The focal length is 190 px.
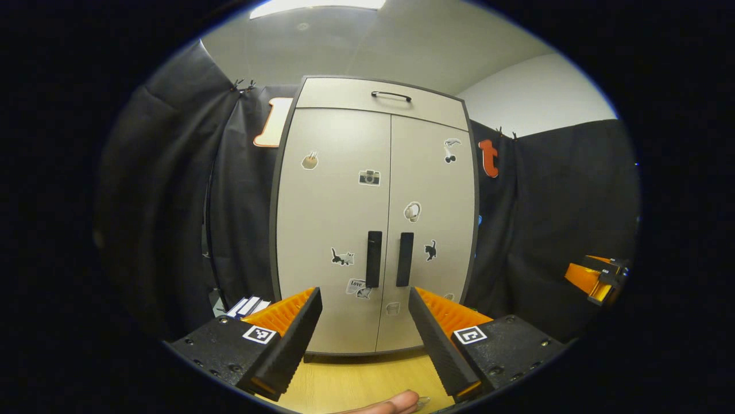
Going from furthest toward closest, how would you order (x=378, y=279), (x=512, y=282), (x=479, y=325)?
(x=512, y=282), (x=378, y=279), (x=479, y=325)

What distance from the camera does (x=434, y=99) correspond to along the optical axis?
0.438m

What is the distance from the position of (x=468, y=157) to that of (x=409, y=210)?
250mm

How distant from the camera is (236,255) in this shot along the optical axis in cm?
63.5

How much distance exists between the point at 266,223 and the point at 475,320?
772 mm

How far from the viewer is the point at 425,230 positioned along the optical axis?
0.425 metres

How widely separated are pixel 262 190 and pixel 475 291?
1.286 metres

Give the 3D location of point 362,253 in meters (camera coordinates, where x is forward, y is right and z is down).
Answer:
(0.406, -0.010, 0.110)

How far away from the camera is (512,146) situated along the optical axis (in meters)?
0.867

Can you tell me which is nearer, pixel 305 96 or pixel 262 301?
pixel 305 96

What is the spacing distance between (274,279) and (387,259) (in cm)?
28.0

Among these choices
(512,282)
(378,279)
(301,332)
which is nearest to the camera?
(301,332)

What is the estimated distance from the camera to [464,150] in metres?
0.442

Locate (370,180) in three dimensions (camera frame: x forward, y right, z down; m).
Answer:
(0.410, 0.008, -0.076)

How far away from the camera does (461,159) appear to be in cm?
44.0

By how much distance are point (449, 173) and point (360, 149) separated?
0.235 metres

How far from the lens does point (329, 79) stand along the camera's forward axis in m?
0.399

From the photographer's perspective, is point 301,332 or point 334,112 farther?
point 334,112

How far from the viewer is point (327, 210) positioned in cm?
39.4

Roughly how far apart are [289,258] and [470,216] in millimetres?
466

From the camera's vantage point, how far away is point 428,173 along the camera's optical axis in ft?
1.404

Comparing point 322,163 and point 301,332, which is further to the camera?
point 322,163

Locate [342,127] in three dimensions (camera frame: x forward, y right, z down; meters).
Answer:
(0.400, -0.059, -0.227)
